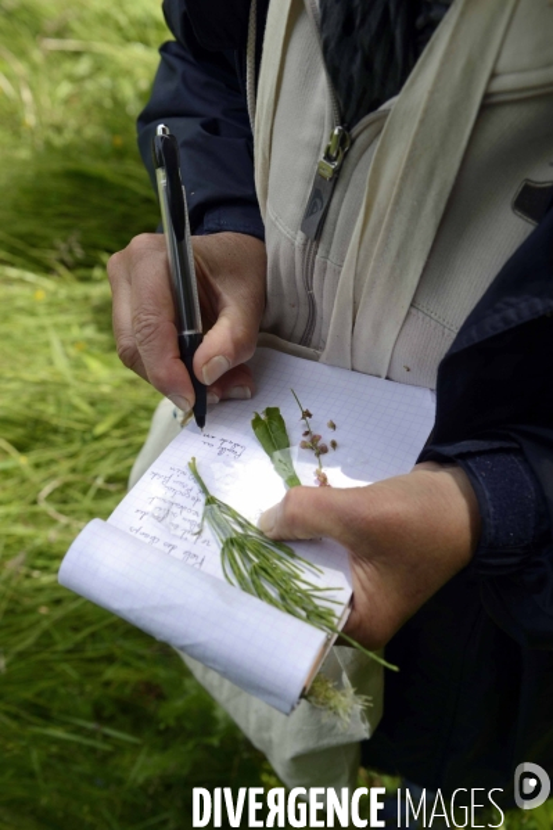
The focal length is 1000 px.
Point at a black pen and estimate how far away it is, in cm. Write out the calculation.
Location: (180, 259)
Edges: (161, 124), (203, 426)
Apparent size = √((203 − 161)² + (426 − 124)²) = 305 px
Physical size ≈ 14.6 cm
Depth = focal length × physical size / apparent size = 1000 × 14.6 / 305 = 47.9 cm
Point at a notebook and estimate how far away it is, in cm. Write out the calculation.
Location: (244, 478)
Edges: (147, 631), (374, 378)
Apparent size = √((374 − 147)² + (631 − 378)²) = 340 px
Physical size ≈ 15.8 cm
Depth = focal length × physical size / apparent size = 1000 × 15.8 / 340 = 46.5 cm
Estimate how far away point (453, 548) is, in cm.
45.1
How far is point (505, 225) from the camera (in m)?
0.439
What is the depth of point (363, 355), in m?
0.506
